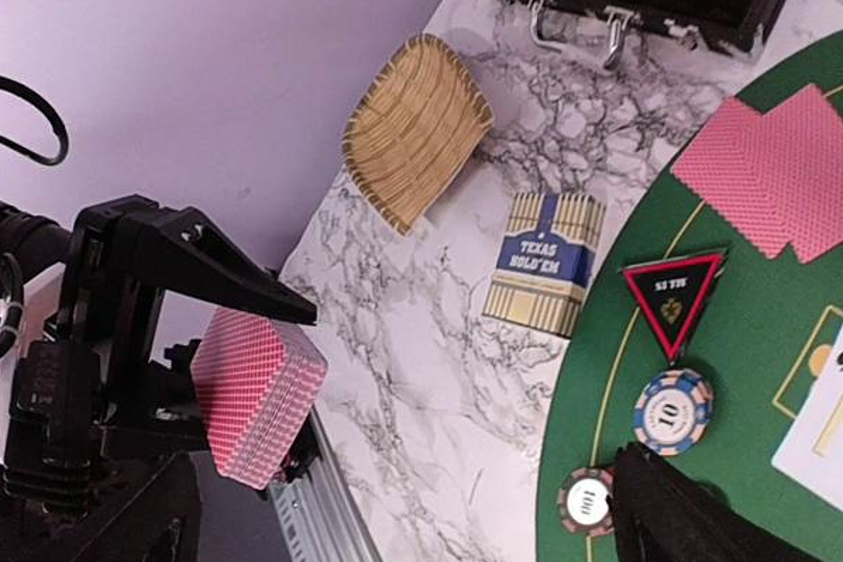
If a marble started at the dark red-edged triangle and rolled straight toward the right edge of the photo, would it cross the photo's centre line? Answer in JSON.
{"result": "no"}
To widen the gap between the red-backed card at pixel column 804, row 150 and the dark red-edged triangle by moving only the dark red-edged triangle, should it be shoved left or right in the image? Answer in JSON.
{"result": "left"}
Would the red-backed card at pixel column 804, row 150 have to move rightward in the picture to reach its centre? Answer in JSON.
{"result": "no"}
